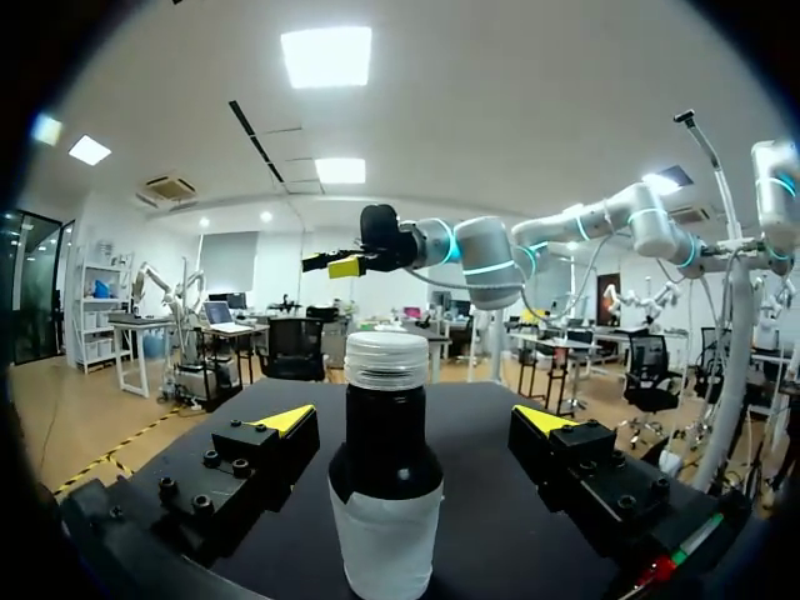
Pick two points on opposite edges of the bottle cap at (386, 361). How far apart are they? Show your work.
True size ~ 3.4 cm
Edge pixels: (345, 361), (426, 361)
Size in the image = 426 - 345 = 81 px
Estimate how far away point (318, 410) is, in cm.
51.0
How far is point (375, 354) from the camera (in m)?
0.10
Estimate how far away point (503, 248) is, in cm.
43.5
